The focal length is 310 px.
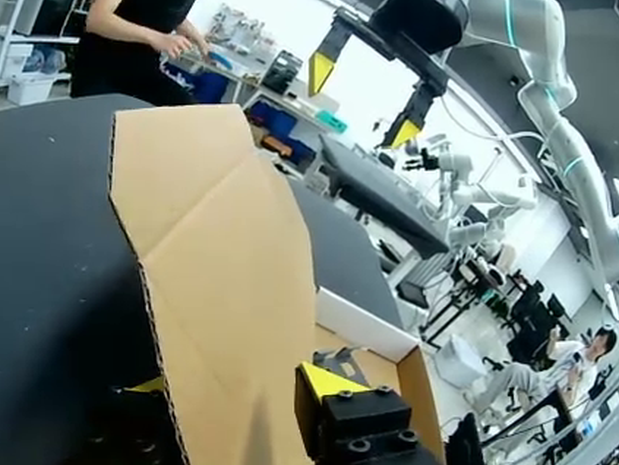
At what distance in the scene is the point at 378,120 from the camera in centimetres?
460.9

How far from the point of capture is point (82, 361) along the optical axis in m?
0.13

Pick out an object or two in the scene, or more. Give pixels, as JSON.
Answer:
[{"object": "lid", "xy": [220, 275]}]

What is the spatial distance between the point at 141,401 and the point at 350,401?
2.47 inches

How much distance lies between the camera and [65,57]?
205.4cm

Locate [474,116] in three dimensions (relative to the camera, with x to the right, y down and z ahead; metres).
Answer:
(2.933, -2.005, 4.549)

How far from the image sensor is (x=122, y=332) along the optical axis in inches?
6.58

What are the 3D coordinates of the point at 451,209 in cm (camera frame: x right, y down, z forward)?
(101.9, -17.1, 204.4)

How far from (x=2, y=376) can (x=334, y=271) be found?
1.296ft

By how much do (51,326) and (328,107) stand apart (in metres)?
4.77

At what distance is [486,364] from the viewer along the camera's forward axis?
114.55 inches

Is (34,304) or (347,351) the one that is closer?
(34,304)

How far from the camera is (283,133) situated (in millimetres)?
4334

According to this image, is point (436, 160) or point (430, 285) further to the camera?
point (430, 285)

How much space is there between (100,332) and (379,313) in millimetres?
348

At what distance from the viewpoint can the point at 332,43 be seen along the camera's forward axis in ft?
0.80

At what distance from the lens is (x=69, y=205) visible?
22.2 centimetres

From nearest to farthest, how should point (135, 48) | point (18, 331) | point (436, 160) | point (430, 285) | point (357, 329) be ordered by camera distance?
1. point (18, 331)
2. point (357, 329)
3. point (135, 48)
4. point (436, 160)
5. point (430, 285)
